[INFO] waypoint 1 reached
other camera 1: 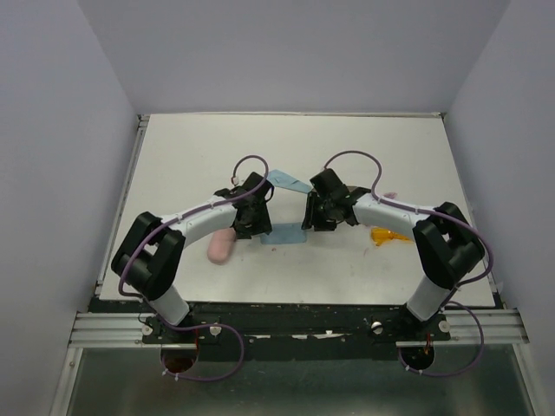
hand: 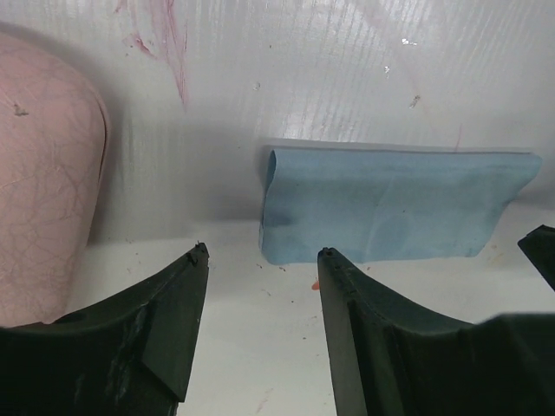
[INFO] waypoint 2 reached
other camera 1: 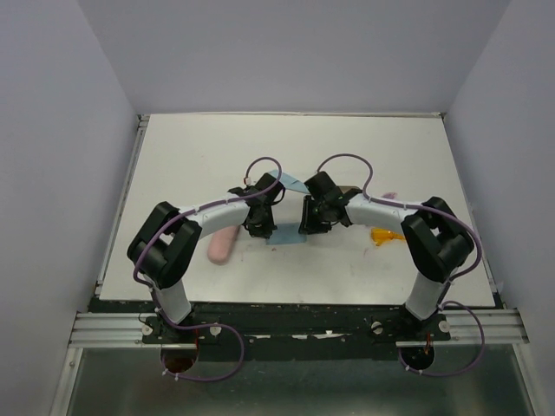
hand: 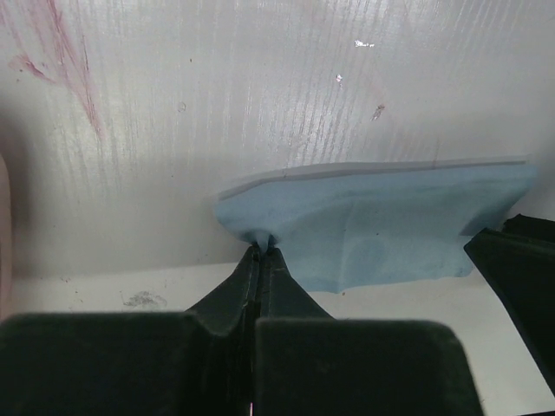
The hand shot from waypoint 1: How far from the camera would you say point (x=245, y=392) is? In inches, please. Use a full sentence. The estimated depth of point (x=245, y=392) from the camera is 9.2 in.
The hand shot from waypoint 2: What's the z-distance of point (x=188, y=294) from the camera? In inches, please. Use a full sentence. The scene depth at point (x=188, y=294) is 6.2 in.
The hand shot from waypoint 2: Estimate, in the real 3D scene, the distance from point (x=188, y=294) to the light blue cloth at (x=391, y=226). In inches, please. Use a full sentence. The actual distance between point (x=188, y=294) and the light blue cloth at (x=391, y=226) is close to 3.9 in.
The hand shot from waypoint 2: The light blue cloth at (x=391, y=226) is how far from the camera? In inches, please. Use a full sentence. The light blue cloth at (x=391, y=226) is at a depth of 6.1 in.
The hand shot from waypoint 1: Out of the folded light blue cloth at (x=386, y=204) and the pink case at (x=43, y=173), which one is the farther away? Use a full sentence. Looking at the folded light blue cloth at (x=386, y=204) and the pink case at (x=43, y=173), the one further back is the folded light blue cloth.
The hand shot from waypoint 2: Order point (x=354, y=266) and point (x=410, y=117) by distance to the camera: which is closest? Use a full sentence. Point (x=354, y=266) and point (x=410, y=117) differ in depth, and the closer of them is point (x=410, y=117).
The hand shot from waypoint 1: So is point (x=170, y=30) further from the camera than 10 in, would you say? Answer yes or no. no
